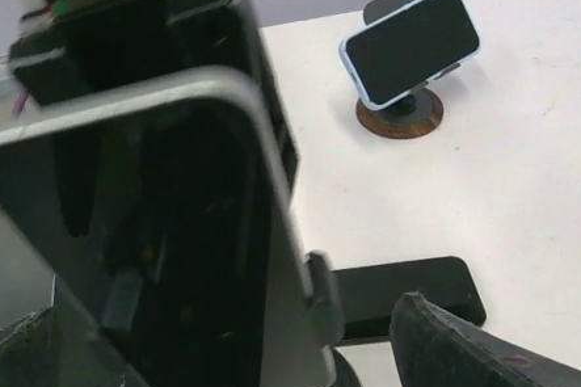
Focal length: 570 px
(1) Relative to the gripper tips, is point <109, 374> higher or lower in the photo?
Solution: lower
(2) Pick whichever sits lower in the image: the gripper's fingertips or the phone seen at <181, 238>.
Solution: the gripper's fingertips
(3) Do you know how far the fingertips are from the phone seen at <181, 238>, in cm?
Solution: 2
